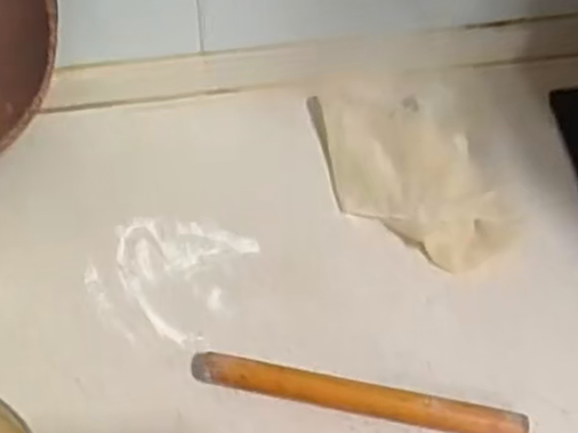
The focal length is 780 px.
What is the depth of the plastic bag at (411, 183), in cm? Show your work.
Opposite edges: (307, 100), (506, 248)
True size ≈ 24.7 cm
Apparent size = √((506 − 307)² + (248 − 100)²) = 248 px
Distance = focal length × true size ÷ apparent size = 780 × 24.7 ÷ 248 = 77.7 cm
